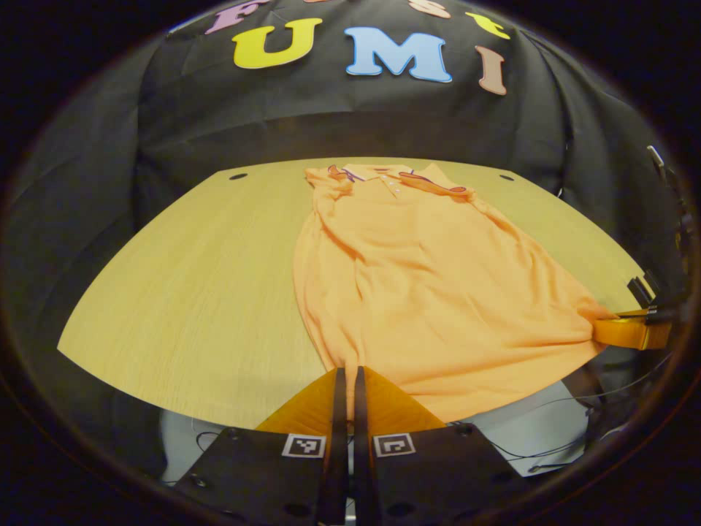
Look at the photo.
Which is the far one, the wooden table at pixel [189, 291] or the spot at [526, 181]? the spot at [526, 181]
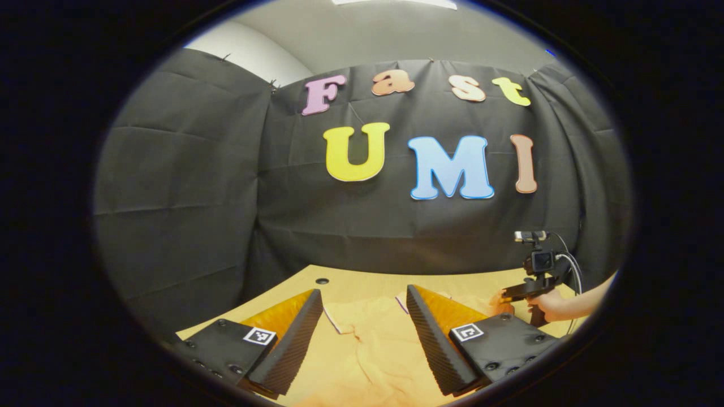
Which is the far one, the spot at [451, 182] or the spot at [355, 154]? the spot at [355, 154]
